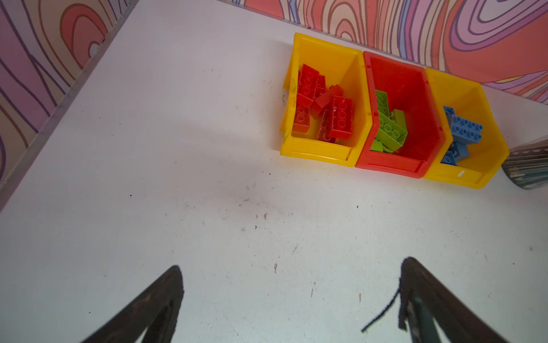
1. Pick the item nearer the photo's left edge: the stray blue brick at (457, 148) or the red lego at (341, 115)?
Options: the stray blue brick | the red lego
the red lego
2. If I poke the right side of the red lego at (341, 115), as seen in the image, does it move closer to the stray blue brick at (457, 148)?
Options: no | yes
no
